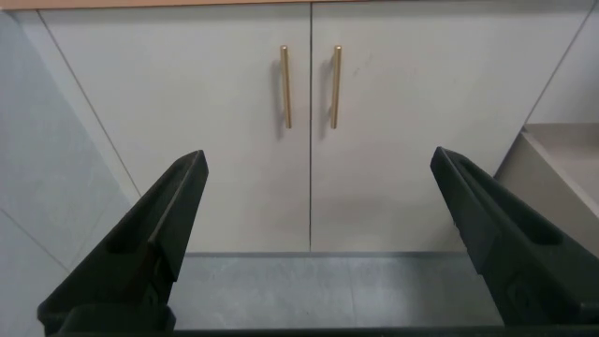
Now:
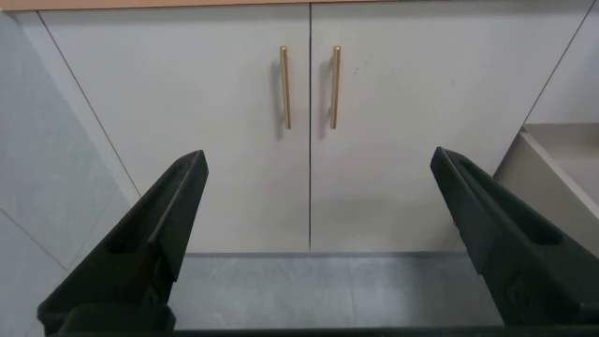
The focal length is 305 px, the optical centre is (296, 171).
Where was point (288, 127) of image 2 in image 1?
[289, 127]
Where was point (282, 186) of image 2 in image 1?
[282, 186]
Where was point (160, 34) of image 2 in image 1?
[160, 33]
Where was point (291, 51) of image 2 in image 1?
[292, 51]
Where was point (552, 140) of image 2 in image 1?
[553, 140]
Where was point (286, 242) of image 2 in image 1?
[287, 242]
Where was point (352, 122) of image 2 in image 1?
[352, 122]
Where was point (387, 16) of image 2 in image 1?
[387, 16]
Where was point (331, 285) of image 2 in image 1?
[331, 285]
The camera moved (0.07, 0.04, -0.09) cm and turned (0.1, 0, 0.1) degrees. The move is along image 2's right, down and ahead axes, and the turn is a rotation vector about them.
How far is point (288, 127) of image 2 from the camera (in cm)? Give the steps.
In image 1: (289, 127)
Lens distortion: small
With the camera's turn undone = (289, 127) rotated by (-0.1, 0, -0.1) degrees = (289, 128)
Parallax in x = 289 - 288 = 1 px, too small to triangulate
Depth by eye ~ 53.8 cm
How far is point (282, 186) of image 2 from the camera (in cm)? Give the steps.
In image 1: (282, 186)
Lens distortion: small
With the camera's turn undone = (282, 186) rotated by (-0.1, 0, -0.1) degrees = (282, 187)
Parallax in y = 187 - 186 = 1 px, too small to triangulate
Depth by eye ~ 67.4 cm
